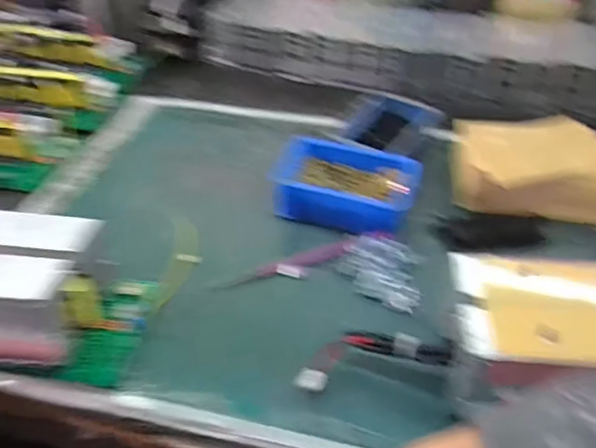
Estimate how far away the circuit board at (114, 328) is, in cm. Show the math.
Endpoints: (135, 280), (87, 385)
Actual span: about 10.4 cm
Apparent span = sqrt((135 - 87)^2 + (385 - 280)^2) = 115 px
Focal length: about 530 px
Distance = focal length * actual span / apparent span = 530 * 10.4 / 115 = 47.9 cm
